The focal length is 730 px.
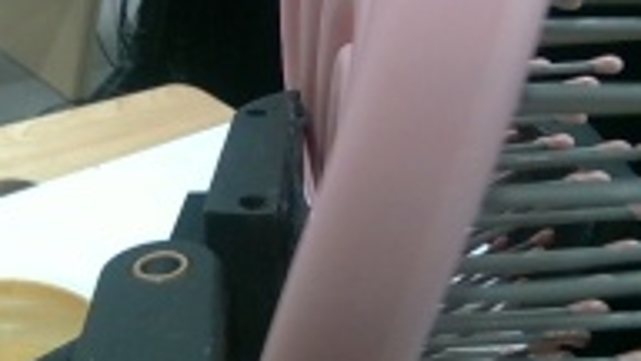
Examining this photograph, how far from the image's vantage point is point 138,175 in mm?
508

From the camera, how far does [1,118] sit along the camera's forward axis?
1.75m

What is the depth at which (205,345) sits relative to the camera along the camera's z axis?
64mm

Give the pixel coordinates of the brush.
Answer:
(422, 128)

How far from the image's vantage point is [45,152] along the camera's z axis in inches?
20.61

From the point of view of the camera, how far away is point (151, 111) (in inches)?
24.46

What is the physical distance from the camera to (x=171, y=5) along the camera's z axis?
150.0 cm

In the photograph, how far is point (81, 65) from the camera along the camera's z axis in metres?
1.87

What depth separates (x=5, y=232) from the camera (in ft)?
1.38
